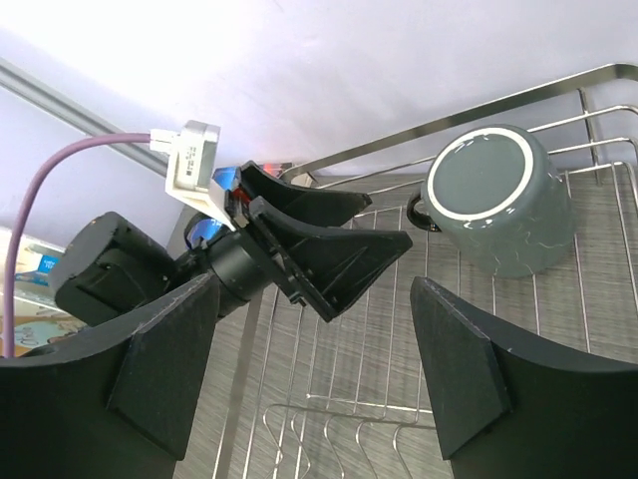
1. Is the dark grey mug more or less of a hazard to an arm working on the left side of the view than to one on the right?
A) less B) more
A)
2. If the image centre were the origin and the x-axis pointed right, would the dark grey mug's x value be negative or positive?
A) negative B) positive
B)
